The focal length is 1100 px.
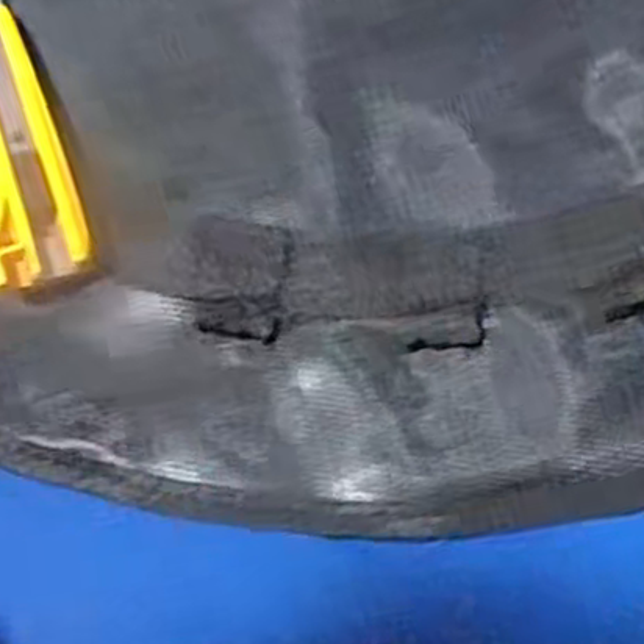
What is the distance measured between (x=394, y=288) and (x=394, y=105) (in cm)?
9.0

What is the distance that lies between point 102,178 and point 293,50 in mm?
104

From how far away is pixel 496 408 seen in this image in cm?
43.2

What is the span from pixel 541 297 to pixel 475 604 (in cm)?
12.1

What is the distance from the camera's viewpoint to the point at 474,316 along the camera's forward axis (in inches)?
17.28

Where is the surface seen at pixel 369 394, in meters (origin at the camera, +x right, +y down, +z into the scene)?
(0.019, 0.028, 0.436)

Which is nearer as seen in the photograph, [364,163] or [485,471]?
[485,471]

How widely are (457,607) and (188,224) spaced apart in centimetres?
18.9

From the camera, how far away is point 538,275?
1.456ft

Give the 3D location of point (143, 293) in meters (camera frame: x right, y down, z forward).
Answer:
(-0.073, -0.012, 0.456)

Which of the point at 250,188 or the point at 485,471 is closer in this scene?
the point at 485,471

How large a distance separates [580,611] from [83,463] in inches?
7.74

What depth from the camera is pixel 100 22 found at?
497 mm

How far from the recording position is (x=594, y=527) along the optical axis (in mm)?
417

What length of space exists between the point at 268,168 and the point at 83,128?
3.23 inches

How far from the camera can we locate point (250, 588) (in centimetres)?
42.5

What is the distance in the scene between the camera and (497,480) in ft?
1.397

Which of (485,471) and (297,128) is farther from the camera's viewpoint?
(297,128)

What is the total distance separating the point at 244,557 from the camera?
426 millimetres

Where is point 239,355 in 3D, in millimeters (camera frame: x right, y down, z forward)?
(-32, 13, 443)

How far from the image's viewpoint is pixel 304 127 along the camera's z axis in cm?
48.5
